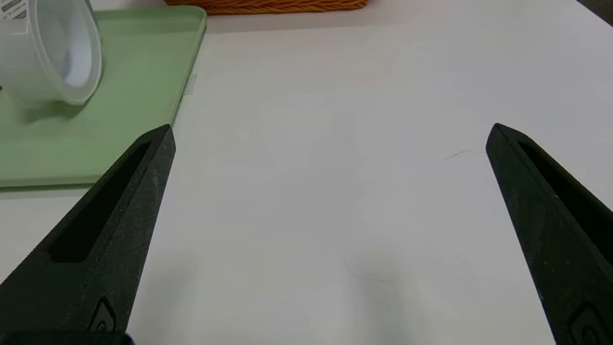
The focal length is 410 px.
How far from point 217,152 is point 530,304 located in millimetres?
201

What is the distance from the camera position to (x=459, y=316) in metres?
0.194

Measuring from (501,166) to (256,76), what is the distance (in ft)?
0.875

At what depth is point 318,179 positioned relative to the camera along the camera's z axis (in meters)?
0.259

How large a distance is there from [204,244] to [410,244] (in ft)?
0.366

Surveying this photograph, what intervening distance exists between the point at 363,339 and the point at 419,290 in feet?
0.125

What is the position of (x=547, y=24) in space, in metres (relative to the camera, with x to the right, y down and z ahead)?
(0.237, -0.146, 0.403)

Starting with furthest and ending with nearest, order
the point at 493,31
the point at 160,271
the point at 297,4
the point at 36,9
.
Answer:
the point at 297,4, the point at 493,31, the point at 36,9, the point at 160,271

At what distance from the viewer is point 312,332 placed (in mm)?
190

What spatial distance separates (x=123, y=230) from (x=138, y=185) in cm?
1.2

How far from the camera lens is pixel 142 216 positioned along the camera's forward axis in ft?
0.309

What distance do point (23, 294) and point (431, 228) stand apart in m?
0.201

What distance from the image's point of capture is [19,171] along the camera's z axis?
10.59 inches

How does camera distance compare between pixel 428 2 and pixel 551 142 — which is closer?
pixel 551 142

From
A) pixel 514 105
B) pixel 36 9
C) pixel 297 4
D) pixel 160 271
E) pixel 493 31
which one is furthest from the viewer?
pixel 297 4

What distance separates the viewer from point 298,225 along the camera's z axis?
234mm

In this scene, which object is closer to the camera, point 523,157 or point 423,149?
point 523,157

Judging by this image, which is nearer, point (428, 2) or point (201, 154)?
point (201, 154)

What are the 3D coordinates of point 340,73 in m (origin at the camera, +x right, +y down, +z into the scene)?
(0.028, -0.084, 0.348)

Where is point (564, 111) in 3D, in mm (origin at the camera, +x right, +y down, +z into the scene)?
(188, -45, 302)

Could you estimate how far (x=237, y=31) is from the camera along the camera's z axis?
0.410m

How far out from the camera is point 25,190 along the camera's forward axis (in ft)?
0.847

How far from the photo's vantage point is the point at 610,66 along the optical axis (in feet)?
1.134
